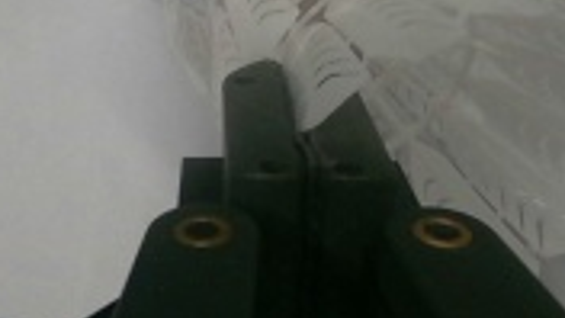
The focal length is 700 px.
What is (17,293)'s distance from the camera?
154 millimetres

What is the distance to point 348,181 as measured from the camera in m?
0.079

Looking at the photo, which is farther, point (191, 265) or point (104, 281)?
point (104, 281)

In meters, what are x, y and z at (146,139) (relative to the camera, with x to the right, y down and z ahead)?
(-0.032, -0.005, 0.161)

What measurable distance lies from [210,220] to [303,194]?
12 mm

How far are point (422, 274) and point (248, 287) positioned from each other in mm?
17

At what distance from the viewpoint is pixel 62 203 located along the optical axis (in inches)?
6.29

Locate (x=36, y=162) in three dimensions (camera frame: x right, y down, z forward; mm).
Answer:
(-60, 1, 165)

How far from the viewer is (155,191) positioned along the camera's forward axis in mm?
156

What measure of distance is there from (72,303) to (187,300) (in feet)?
0.316

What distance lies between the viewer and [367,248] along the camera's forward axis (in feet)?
0.265

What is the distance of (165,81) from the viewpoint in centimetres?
16.6

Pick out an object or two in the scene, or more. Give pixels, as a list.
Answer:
- white shuttlecock (383, 27)

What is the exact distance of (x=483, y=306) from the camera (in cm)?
6.4

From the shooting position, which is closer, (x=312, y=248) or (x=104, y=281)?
(x=312, y=248)

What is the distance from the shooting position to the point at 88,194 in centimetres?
15.9
